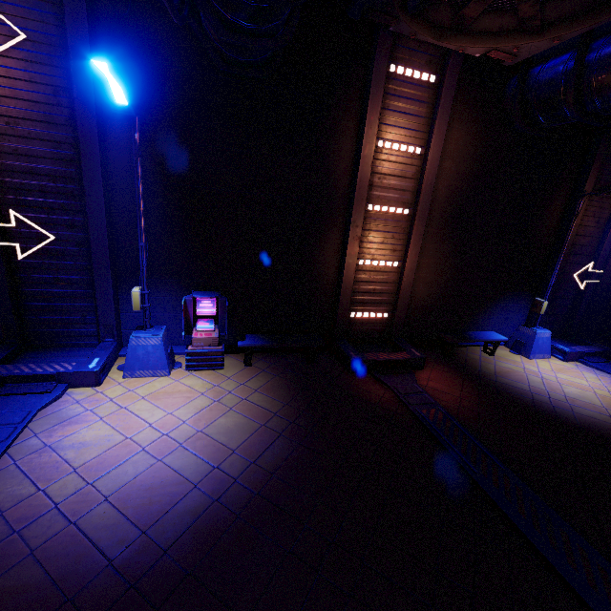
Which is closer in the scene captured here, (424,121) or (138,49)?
(138,49)

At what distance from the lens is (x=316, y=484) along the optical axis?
5141 mm

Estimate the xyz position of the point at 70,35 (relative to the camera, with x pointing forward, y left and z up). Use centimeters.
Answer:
(605, 466, 535)

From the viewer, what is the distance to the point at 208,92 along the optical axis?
728 cm

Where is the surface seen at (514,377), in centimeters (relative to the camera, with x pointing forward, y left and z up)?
(961, -656, -227)

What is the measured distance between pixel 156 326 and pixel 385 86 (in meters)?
8.75

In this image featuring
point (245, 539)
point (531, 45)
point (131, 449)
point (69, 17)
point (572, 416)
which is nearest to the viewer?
point (245, 539)

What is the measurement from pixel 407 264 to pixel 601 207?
27.5 feet

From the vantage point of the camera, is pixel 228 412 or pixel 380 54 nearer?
pixel 228 412

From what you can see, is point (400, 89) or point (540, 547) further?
point (400, 89)

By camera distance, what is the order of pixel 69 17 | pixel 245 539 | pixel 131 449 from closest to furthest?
pixel 245 539 → pixel 131 449 → pixel 69 17

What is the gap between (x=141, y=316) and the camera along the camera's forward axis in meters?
8.55

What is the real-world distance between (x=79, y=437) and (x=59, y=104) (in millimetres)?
6858

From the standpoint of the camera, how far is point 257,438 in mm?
5992

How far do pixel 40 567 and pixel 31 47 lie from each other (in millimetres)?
8983

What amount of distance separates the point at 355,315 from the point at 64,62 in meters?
9.32

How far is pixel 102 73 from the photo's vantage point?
4898mm

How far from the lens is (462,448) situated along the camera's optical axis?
623 cm

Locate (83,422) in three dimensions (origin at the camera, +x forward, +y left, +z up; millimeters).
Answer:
(5914, 4297, -2264)

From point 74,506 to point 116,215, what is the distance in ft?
20.4

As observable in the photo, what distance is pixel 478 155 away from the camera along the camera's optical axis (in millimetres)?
9641

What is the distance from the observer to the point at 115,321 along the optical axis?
8031 millimetres

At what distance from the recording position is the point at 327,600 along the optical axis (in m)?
3.64
